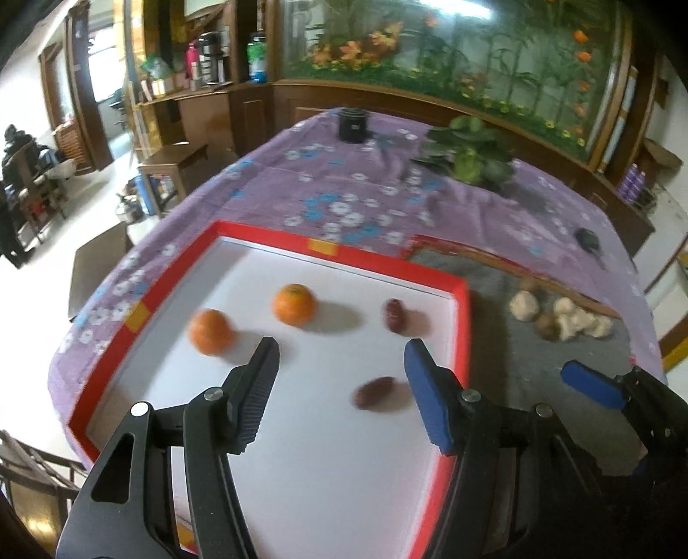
**Question:** Checking: how far is the spot at pixel <465, 293> from my camera right now?
[1] 31 centimetres
[2] 21 centimetres
**Answer:** 2

**Question:** From the camera, how far is the spot at pixel <526, 180>?
[1] 22 centimetres
[2] 46 centimetres
**Answer:** 2

**Question:** Which one is more in the foreground, the spot at pixel <338, 431> or the spot at pixel <523, 342>?
[1] the spot at pixel <523, 342>
[2] the spot at pixel <338, 431>
**Answer:** 2

**Question:** Is the camera closer to the spot at pixel <366, 485> than to the spot at pixel <461, 324>?
[1] No
[2] Yes
**Answer:** 2

**Question:** I'm wondering how far the spot at pixel <465, 293> is from the spot at pixel <366, 485>.
[1] 11 centimetres
[2] 17 centimetres
**Answer:** 2

**Question:** How far from the camera would you say the spot at pixel <337, 363> is?
[1] 4 centimetres
[2] 2 centimetres
[3] 9 centimetres
[4] 19 centimetres
**Answer:** 4

**Question:** Estimate how far the spot at pixel <337, 363> lies from the spot at pixel <526, 180> in the physical scene.
[1] 276 centimetres
[2] 58 centimetres
[3] 127 centimetres
[4] 27 centimetres
**Answer:** 2

